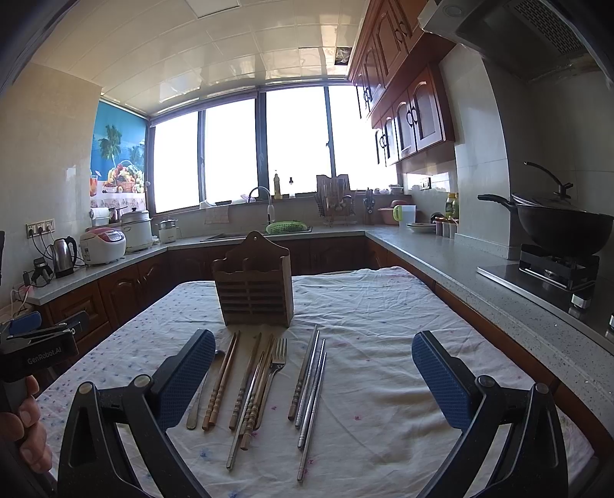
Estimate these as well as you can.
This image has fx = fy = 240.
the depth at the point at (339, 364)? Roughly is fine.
0.32m
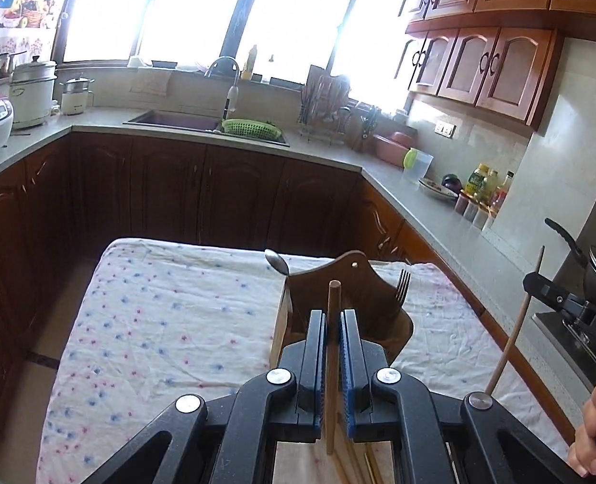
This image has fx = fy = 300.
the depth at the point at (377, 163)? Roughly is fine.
1.53m
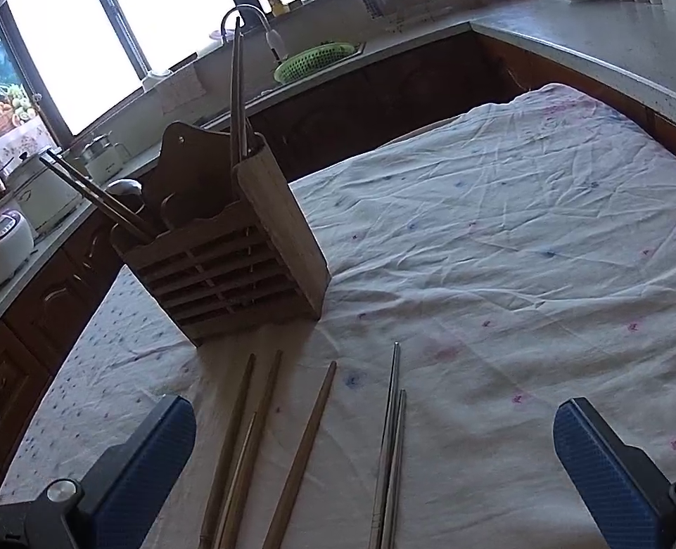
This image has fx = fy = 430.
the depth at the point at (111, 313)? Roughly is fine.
0.58m
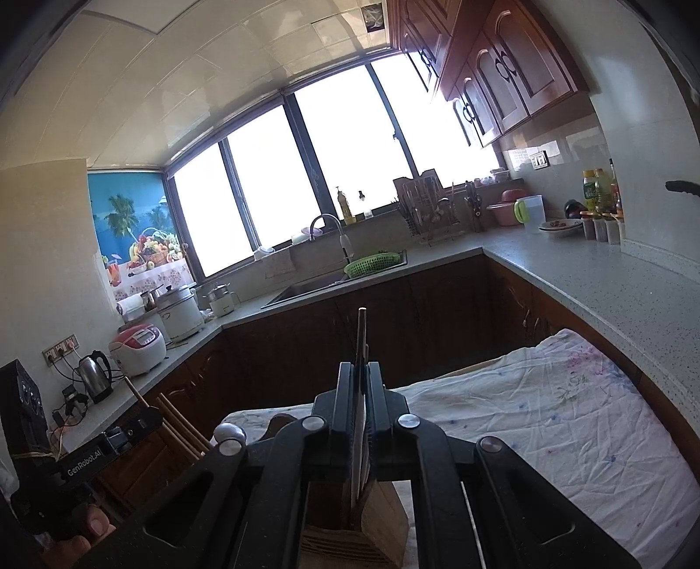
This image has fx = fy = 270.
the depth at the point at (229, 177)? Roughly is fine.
1.86m
